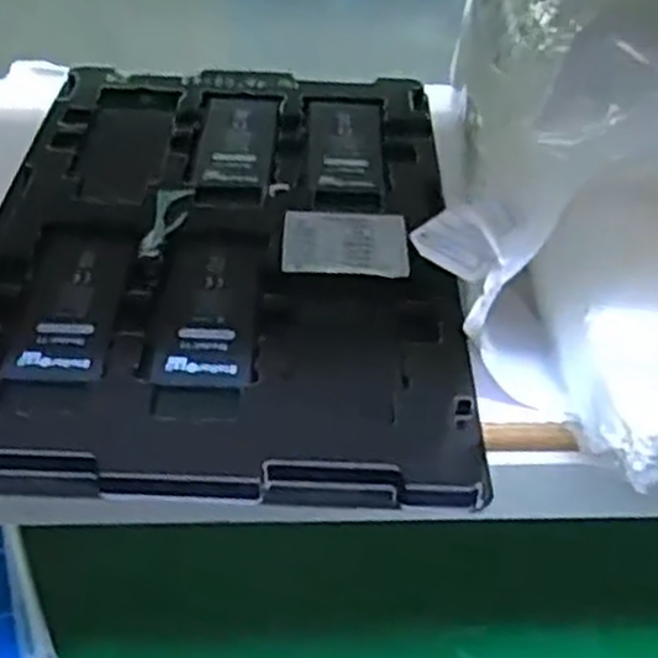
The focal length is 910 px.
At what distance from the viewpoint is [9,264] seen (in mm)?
423

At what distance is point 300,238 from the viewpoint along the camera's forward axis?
1.469 feet

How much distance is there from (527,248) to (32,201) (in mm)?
262

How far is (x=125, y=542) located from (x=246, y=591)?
0.08 meters

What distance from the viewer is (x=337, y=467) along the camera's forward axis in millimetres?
343

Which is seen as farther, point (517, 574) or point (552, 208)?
point (517, 574)

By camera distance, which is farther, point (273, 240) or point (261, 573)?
point (261, 573)

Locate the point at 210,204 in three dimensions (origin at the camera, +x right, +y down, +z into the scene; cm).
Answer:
(-6.1, -6.5, 46.9)

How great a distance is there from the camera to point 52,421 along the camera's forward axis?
1.162 feet

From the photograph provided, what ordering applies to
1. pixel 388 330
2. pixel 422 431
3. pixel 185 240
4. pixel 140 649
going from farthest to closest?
pixel 140 649 → pixel 185 240 → pixel 388 330 → pixel 422 431

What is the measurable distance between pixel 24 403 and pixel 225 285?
108 mm

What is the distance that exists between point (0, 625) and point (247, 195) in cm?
27.1

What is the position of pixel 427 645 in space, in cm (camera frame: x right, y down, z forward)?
(6.2, 19.9, 58.1)

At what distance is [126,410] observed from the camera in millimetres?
359

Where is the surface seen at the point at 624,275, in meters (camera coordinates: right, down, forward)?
(0.117, -0.021, 0.367)

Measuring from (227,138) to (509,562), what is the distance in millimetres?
315

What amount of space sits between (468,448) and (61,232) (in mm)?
226

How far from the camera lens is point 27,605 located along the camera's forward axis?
1.671 feet

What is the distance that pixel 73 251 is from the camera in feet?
1.43

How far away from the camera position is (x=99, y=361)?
1.258 ft

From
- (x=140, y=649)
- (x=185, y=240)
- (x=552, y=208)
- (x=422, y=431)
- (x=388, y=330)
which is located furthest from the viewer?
(x=140, y=649)

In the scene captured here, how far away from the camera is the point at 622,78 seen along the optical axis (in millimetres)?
344
